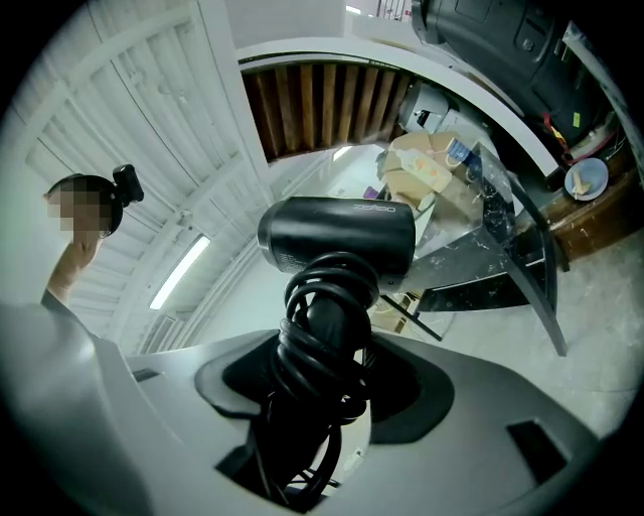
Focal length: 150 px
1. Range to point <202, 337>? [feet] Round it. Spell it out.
eight feet
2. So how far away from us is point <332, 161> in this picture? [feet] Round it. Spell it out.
eleven feet
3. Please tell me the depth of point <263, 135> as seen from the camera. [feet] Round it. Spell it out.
five feet
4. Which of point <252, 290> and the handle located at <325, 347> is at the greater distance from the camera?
point <252, 290>
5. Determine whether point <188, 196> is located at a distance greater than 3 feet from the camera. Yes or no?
yes
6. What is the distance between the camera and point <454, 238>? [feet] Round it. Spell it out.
one foot
